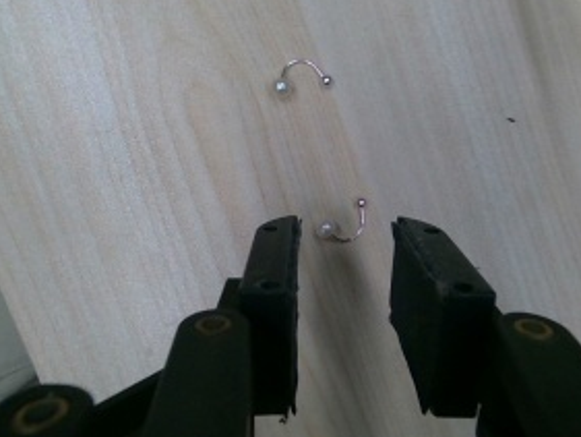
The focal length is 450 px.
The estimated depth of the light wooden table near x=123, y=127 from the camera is 12.3cm.
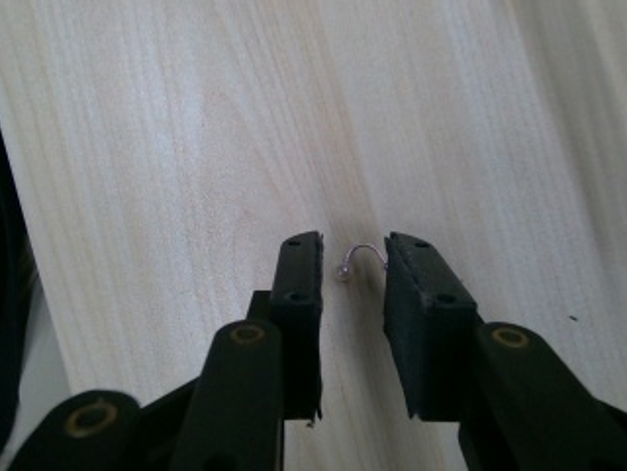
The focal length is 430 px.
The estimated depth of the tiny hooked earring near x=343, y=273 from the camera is 12.4cm.
